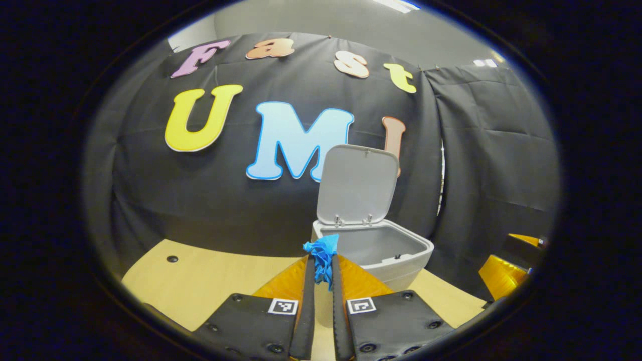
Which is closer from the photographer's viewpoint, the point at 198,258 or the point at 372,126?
the point at 198,258

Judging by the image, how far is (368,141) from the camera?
674 mm

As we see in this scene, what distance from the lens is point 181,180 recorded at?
1.479 ft

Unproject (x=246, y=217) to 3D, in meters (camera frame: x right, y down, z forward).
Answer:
(-0.285, 0.141, 0.560)

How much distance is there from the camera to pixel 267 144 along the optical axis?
1.771 feet

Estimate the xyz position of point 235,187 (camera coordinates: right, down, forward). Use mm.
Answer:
(-311, 7, 532)

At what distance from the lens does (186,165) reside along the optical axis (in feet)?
1.478

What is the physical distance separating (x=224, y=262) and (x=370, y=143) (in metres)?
0.854

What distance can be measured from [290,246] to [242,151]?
1.557 ft

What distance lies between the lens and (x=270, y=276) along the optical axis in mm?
471

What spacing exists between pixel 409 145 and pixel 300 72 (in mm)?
661

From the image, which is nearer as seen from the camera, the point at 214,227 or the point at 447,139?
the point at 214,227

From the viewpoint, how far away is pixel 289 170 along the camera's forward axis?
58.1 centimetres

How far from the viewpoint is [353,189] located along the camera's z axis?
1.253ft

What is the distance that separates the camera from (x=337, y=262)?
0.110 m

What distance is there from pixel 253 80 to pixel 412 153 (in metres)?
0.846
